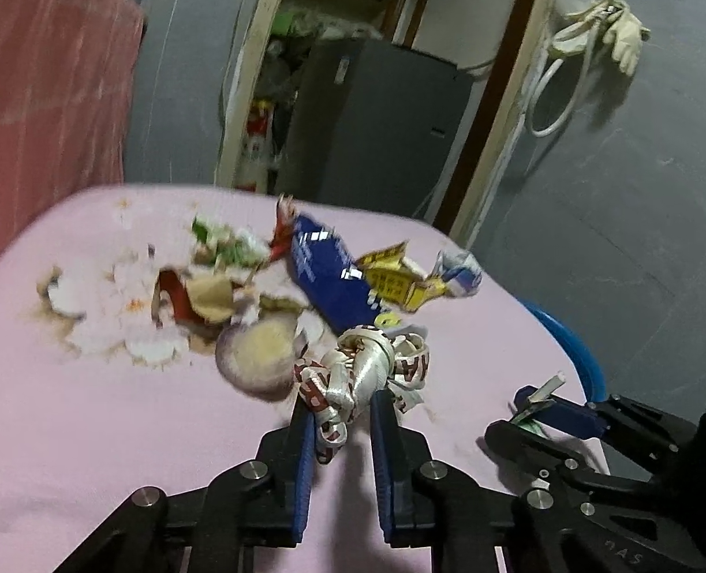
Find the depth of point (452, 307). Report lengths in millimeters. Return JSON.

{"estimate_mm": 278}

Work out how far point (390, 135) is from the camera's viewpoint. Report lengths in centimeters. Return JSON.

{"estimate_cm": 117.1}

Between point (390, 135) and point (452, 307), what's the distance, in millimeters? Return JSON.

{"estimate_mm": 1051}

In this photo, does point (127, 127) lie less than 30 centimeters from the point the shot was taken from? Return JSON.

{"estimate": false}

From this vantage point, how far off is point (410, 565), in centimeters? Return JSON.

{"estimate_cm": 10.1}

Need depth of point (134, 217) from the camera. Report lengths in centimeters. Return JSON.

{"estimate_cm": 25.0}

